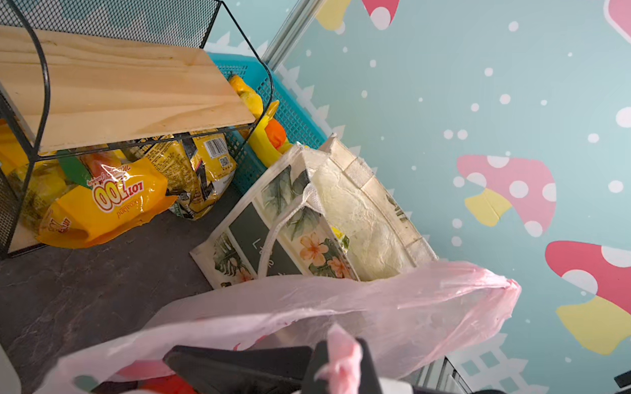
1. quick q: the spot at [615, 39] farther from cam than the spot at [446, 65]? Answer yes or no.
no
2. Say the depth of the spot at [23, 231].
40.8 centimeters
3. Check: the spot at [297, 373] nearer than 9.9 centimeters to camera? Answer yes or no.
no
